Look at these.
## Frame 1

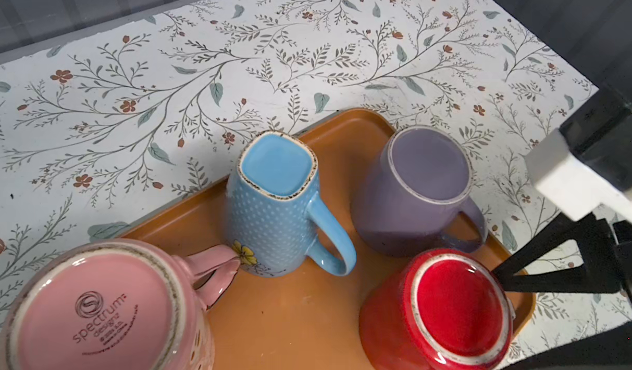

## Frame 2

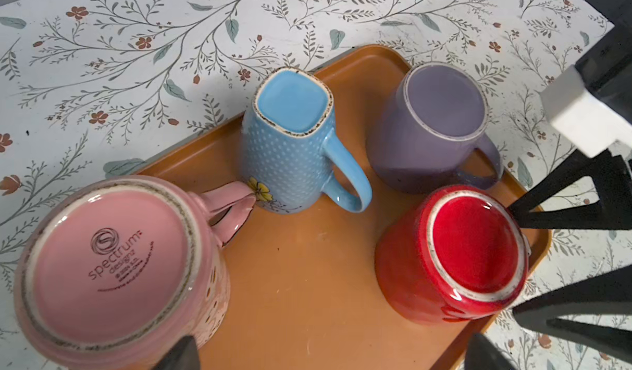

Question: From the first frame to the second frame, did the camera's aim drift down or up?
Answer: down

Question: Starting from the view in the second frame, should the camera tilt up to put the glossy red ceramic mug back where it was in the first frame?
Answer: yes

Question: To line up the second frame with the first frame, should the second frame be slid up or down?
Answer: down

